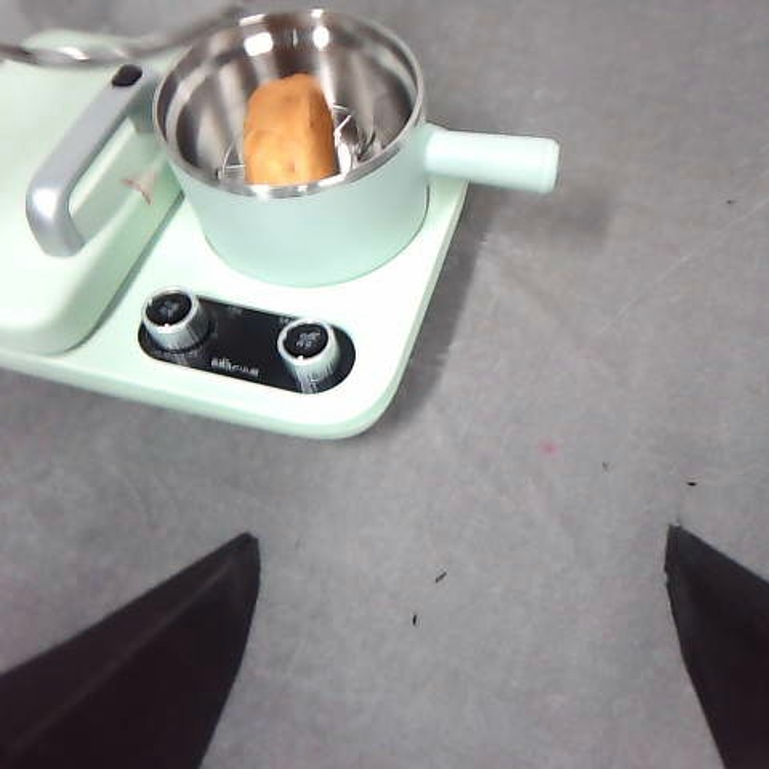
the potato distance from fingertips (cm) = 35
